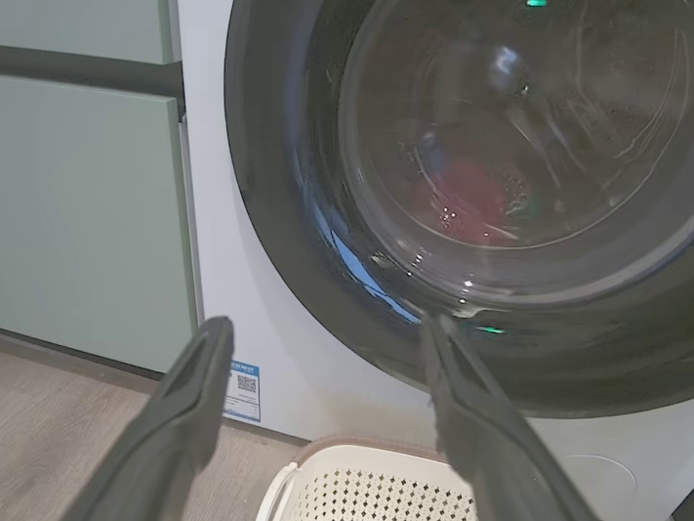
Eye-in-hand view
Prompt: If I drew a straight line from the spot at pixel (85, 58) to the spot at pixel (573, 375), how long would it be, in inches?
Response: ~21.9 inches

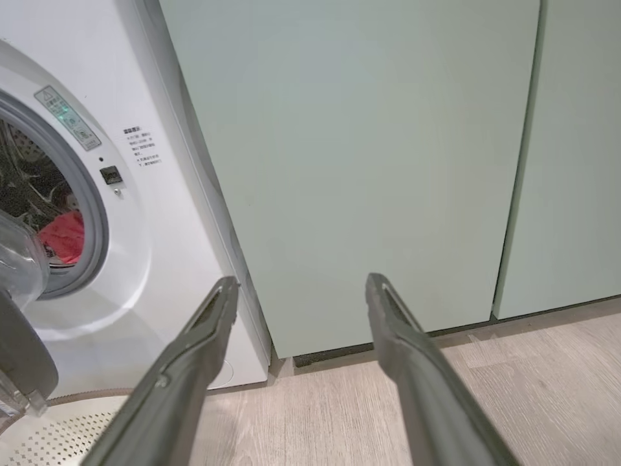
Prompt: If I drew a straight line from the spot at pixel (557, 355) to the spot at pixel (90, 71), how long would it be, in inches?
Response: ~34.4 inches

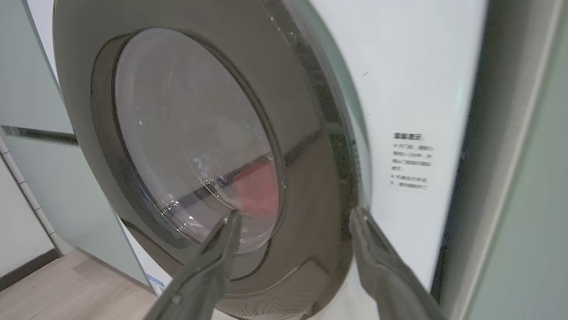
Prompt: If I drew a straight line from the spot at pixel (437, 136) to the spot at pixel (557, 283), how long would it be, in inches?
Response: ~6.3 inches

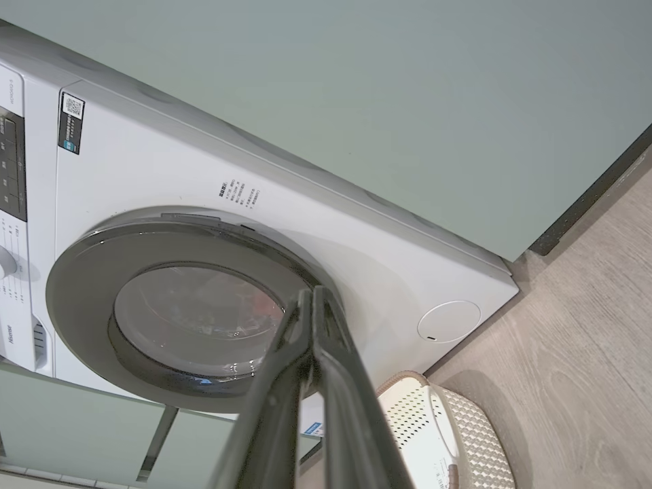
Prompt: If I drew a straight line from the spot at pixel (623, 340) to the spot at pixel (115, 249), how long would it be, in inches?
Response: ~26.5 inches

